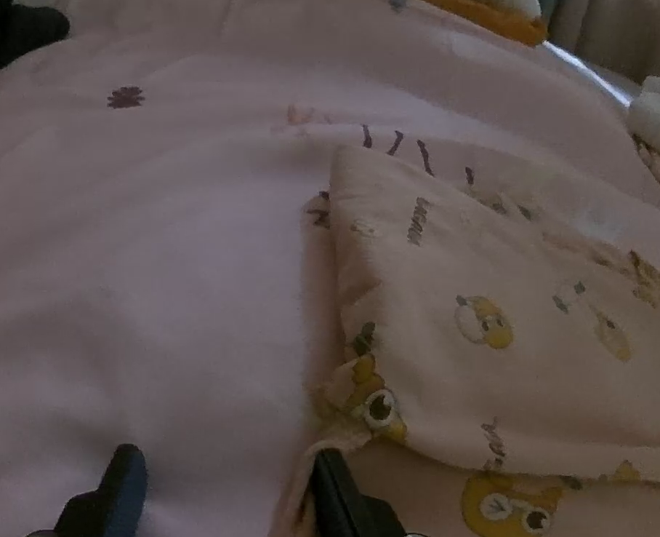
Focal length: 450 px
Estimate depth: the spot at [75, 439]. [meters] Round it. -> 0.09 m
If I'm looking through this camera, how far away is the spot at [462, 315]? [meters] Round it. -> 0.14 m
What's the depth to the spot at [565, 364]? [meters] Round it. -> 0.14 m
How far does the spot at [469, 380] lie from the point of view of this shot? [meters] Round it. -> 0.12 m
